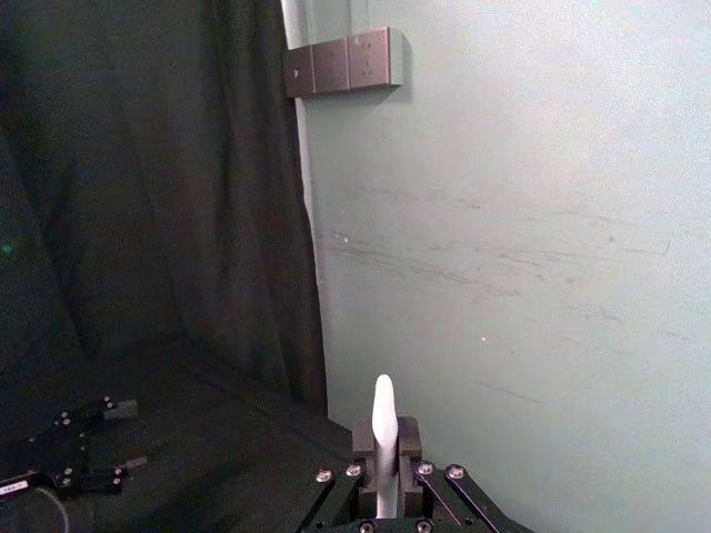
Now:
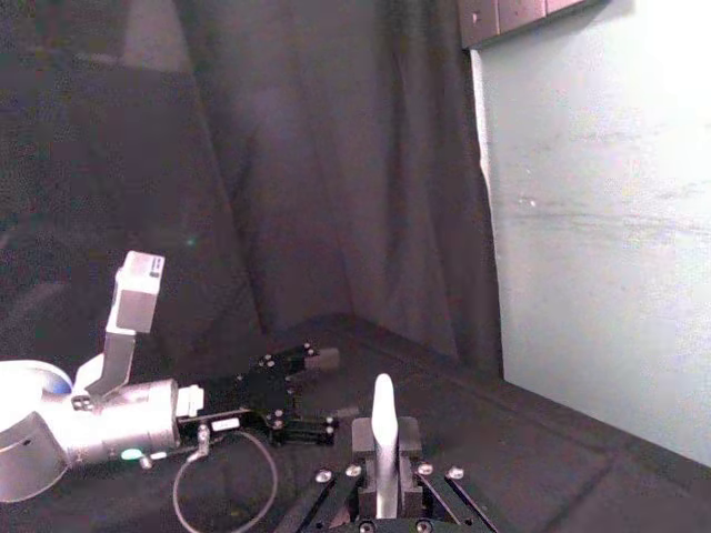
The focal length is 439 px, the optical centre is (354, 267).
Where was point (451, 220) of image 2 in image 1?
[277, 249]
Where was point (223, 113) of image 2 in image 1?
[32, 141]
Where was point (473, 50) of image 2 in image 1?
[298, 99]
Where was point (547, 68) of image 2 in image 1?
[355, 128]
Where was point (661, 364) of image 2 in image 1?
[435, 378]
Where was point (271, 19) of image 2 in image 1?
[88, 48]
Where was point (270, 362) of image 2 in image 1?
[66, 420]
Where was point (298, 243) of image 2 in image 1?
[123, 271]
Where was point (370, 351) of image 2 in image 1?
[195, 379]
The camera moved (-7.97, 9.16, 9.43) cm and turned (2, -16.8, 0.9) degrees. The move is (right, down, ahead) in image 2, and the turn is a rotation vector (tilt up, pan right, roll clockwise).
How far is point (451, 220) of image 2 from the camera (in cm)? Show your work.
In image 1: (277, 249)
Lens distortion: small
With the camera's turn undone = (277, 249) rotated by (-2, 16.8, -0.9) degrees = (407, 265)
Disparity in y = 265 - 220 = 45 px
Pixels from centre = 265 - 267 = -2 px
Depth = (focal length * move down - pixels from centre * move ahead) / disparity = (439 * 9.16 - (-2) * 9.43) / 45 = (4021.24 - (-18.86)) / 45 = 4040.1 / 45 = 89.8 cm
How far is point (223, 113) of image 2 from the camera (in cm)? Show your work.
In image 1: (32, 141)
Lens distortion: small
With the camera's turn undone = (32, 141) rotated by (-2, 16.8, -0.9) degrees = (199, 178)
Disparity in y = 178 - 113 = 65 px
Pixels from centre = 178 - 267 = -89 px
Depth = (focal length * move down - pixels from centre * move ahead) / disparity = (439 * 9.16 - (-89) * 9.43) / 65 = (4021.24 - (-839.27)) / 65 = 4860.51 / 65 = 74.8 cm
